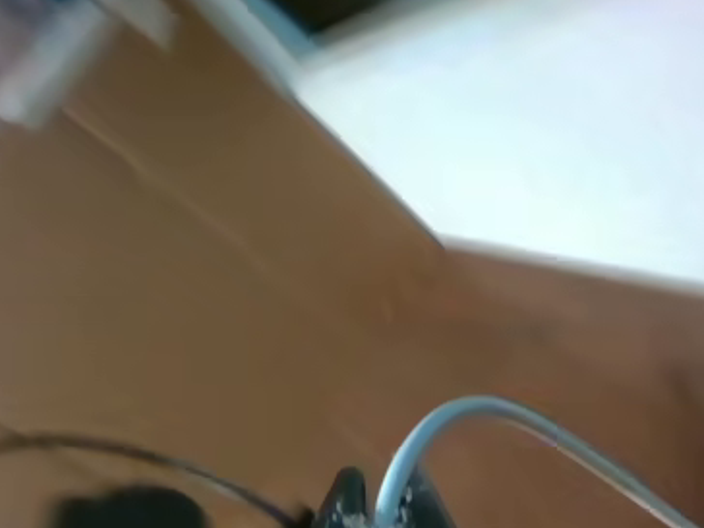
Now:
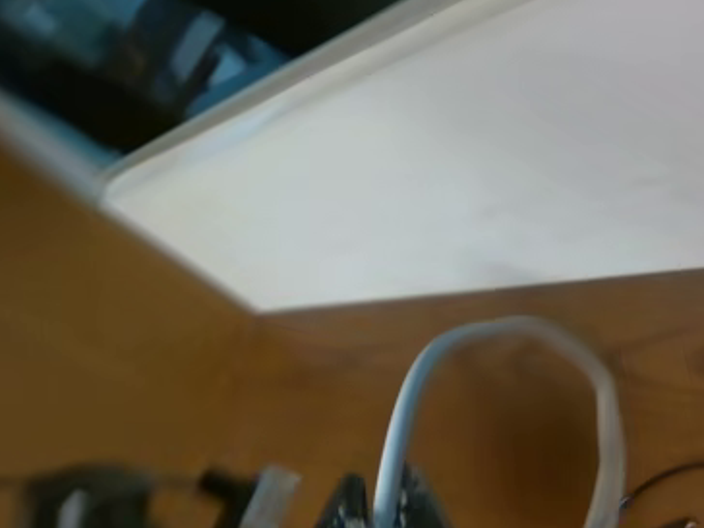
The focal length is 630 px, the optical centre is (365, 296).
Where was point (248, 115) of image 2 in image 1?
[469, 11]
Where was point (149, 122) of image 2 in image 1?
[360, 5]
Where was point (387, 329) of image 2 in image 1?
[591, 306]
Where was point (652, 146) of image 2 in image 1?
out of view
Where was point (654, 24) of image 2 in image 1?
out of view
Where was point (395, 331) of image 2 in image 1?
[601, 311]
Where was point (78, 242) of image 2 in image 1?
[265, 134]
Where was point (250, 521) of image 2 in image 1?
out of view
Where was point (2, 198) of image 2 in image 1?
[196, 75]
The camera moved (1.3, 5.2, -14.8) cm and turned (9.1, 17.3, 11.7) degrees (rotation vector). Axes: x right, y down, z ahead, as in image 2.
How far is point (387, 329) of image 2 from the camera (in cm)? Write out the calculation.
Same point in image 1: (591, 306)
Lens distortion: small
With the camera's turn undone = (591, 306) rotated by (-9.1, -17.3, -11.7) degrees = (401, 378)
Shift in y = 378 - 329 = 49 px
Pixels from centre = 378 - 296 = 82 px
Depth = (focal length × move down - pixels from centre × move ahead) / shift = (630 × 5.2 - 82 × (-14.8)) / 49 = (3276 - (-1213.6)) / 49 = 4489.6 / 49 = 91.6 cm
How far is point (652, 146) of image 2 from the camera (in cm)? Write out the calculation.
Same point in image 1: out of view, so can't triangulate
Estimated depth ≈ 52.8 cm
